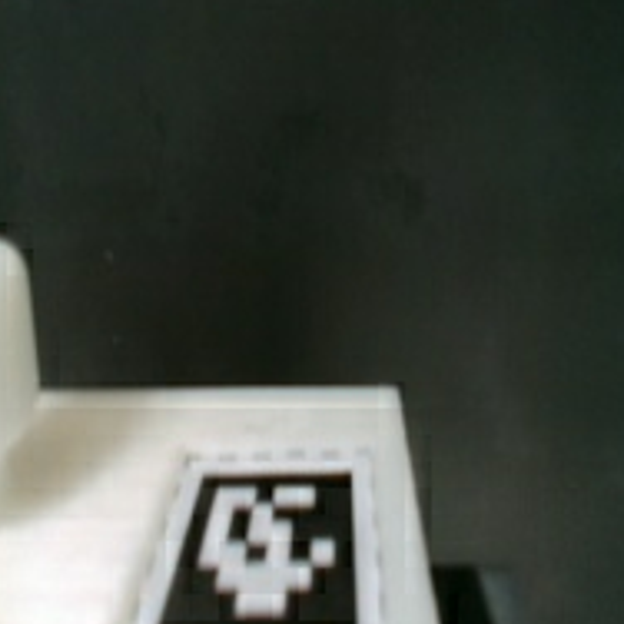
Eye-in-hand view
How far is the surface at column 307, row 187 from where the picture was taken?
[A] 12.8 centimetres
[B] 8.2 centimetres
A
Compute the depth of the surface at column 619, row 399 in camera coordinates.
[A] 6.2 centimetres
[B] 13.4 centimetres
B
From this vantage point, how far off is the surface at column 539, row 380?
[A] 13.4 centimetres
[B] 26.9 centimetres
A
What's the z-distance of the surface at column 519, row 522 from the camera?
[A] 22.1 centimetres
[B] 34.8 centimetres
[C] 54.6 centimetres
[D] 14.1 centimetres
D
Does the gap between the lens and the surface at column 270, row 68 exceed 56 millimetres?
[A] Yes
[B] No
A
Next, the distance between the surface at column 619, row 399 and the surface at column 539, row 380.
2.1 centimetres
